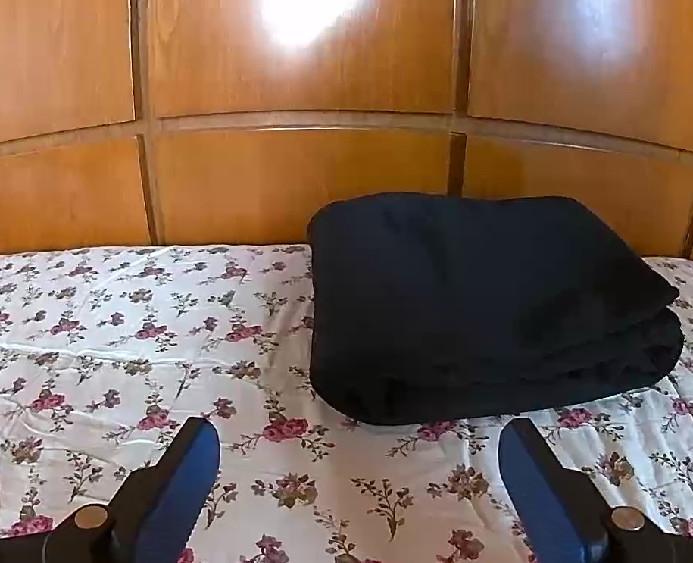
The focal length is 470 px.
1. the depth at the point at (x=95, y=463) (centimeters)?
25.4 centimeters.
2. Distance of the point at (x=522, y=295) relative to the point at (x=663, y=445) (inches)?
6.2 inches.
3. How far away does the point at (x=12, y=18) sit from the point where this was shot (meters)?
0.426 meters.
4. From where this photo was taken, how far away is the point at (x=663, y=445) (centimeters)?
25.1 centimeters.
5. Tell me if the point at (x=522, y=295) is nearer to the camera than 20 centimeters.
No.
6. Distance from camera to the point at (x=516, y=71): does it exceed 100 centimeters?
No.
